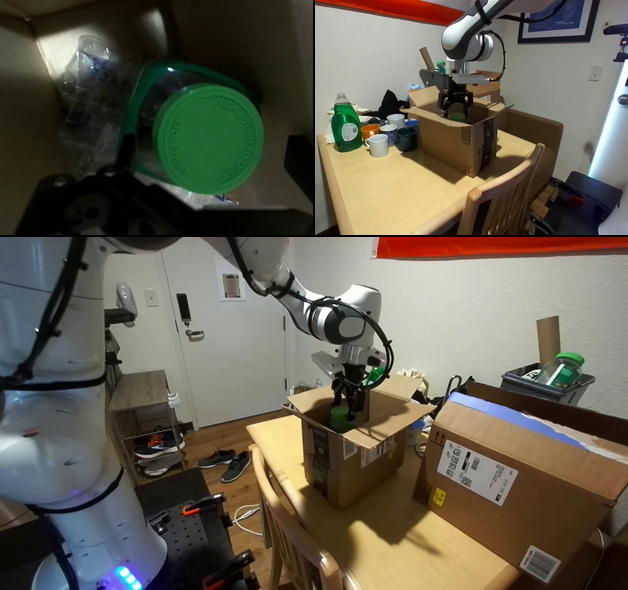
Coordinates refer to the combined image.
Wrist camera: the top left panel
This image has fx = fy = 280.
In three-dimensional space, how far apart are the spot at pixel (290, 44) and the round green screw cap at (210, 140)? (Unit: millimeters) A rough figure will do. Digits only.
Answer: 60
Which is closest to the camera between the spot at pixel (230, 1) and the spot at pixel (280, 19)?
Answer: spot at pixel (280, 19)
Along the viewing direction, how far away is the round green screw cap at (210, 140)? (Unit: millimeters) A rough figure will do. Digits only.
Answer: 142
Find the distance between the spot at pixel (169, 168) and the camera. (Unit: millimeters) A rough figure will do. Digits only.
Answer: 143
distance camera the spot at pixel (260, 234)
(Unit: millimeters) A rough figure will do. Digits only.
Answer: 85
